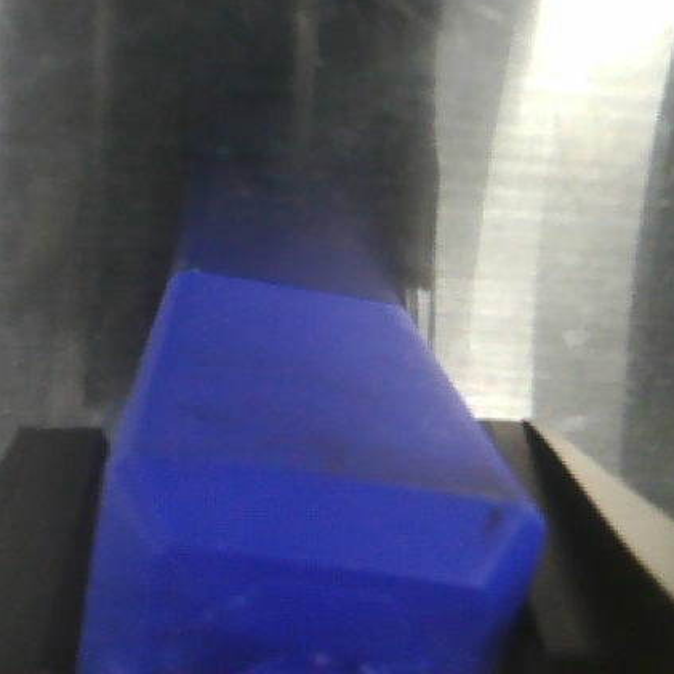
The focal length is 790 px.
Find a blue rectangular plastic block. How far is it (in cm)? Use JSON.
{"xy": [314, 513], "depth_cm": 7.2}
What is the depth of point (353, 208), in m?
0.144
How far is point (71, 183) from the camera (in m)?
0.139
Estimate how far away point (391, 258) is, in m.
0.147
